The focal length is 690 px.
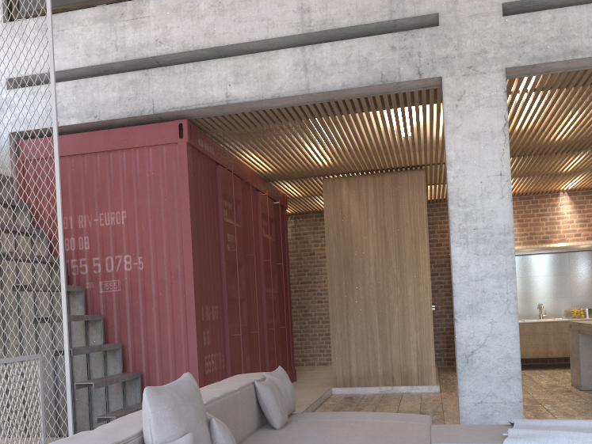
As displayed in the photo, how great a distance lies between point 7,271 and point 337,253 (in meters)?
4.88

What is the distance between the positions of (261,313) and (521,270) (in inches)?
236

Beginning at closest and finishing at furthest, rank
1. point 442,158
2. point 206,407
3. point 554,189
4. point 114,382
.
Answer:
point 206,407 < point 114,382 < point 442,158 < point 554,189

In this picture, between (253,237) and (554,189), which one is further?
(554,189)

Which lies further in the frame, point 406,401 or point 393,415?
point 406,401

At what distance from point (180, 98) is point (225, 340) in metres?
2.66

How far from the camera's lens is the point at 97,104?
702 centimetres

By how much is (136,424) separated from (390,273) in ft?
24.6

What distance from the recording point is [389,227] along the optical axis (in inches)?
403

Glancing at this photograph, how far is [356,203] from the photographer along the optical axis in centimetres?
1037

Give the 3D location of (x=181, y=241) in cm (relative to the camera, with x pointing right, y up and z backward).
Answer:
(-112, -20, -682)

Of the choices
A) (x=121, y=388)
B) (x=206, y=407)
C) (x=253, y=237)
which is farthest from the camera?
(x=253, y=237)

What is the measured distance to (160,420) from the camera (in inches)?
106

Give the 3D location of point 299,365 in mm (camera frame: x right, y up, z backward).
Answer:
(73, -2971, -14216)

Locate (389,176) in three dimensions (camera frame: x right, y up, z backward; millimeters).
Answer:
(1344, 644, -10323)

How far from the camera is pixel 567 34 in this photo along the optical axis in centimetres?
624

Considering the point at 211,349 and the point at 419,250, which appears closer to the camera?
the point at 211,349

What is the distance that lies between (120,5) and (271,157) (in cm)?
282

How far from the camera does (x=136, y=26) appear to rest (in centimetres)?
703

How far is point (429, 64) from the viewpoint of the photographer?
643 centimetres

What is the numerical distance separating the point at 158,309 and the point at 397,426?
3.07 metres

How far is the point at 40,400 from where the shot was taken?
5.66m

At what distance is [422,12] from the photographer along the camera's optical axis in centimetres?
650
